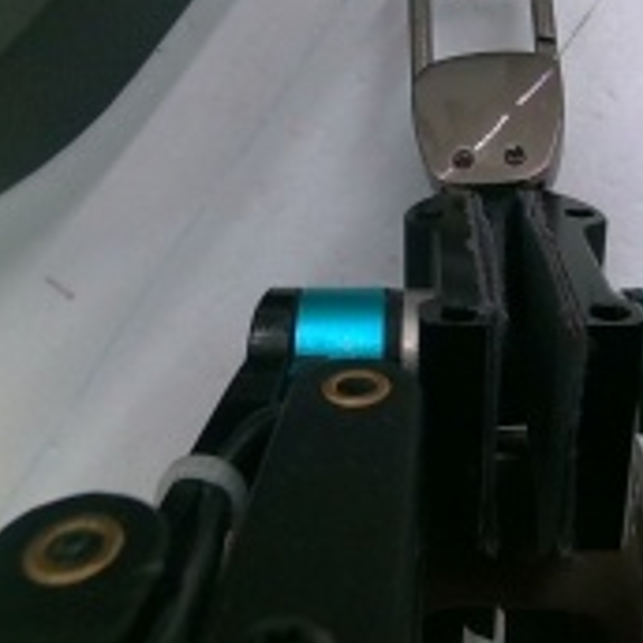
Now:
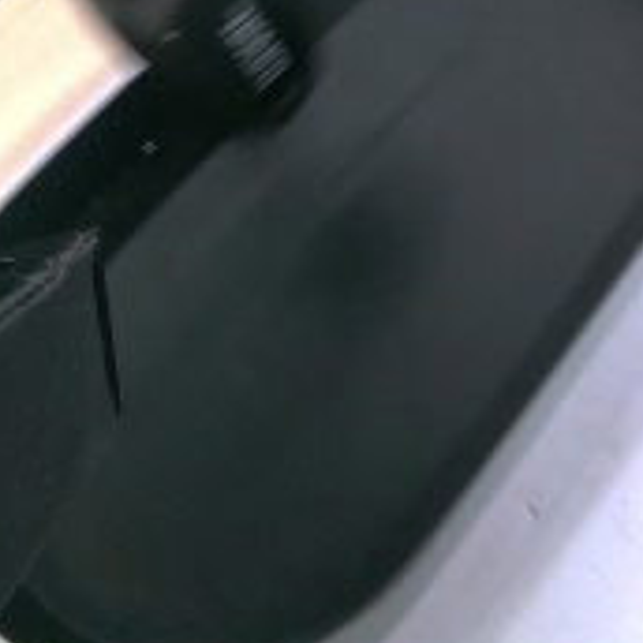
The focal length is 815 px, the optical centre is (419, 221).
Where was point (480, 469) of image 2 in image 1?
out of view
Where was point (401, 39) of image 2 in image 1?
out of view
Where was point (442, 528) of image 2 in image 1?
[185, 19]
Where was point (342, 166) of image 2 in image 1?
out of view
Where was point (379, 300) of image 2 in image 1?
out of view
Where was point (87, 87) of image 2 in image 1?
out of view
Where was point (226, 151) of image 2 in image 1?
out of view
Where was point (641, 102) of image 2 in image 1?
out of view
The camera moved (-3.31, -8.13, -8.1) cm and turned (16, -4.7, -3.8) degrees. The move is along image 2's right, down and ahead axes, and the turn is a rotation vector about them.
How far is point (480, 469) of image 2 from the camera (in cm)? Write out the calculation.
Match in image 1: out of view, so can't triangulate
Depth ≈ 22.0 cm
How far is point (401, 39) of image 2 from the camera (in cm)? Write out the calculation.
Match in image 1: out of view, so can't triangulate
Depth ≈ 28.7 cm
